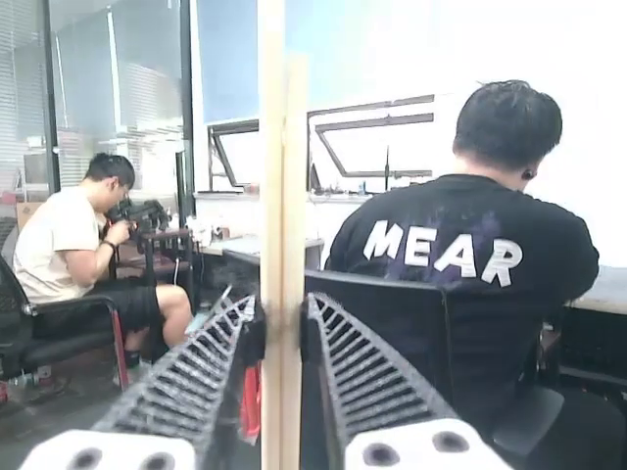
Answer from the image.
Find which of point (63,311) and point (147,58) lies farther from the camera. point (147,58)
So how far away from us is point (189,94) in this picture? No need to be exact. about 310 cm
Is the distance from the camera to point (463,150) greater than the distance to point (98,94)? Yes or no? no
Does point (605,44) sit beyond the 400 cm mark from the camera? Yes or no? no
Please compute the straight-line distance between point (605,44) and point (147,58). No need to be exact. about 261 cm
